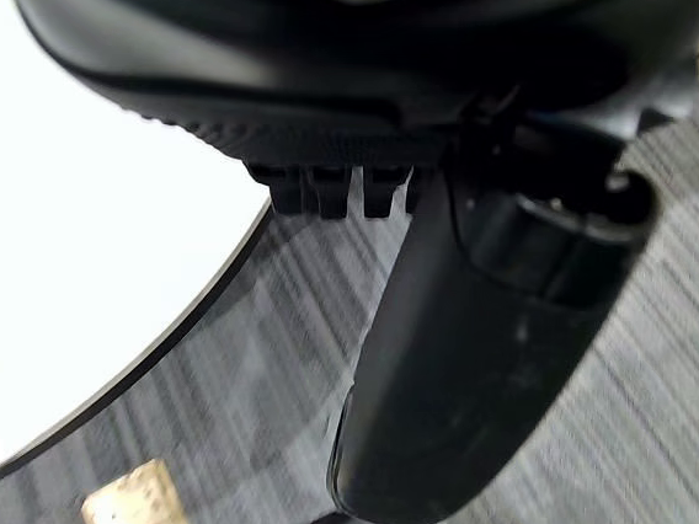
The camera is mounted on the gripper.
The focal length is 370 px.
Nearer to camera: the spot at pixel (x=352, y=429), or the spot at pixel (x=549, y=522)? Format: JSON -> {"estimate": "spot at pixel (x=352, y=429)"}
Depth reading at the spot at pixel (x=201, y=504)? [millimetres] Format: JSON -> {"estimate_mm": 541}
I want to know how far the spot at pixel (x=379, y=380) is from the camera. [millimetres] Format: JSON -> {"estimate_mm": 70}
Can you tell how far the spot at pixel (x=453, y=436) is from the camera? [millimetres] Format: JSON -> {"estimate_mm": 70}
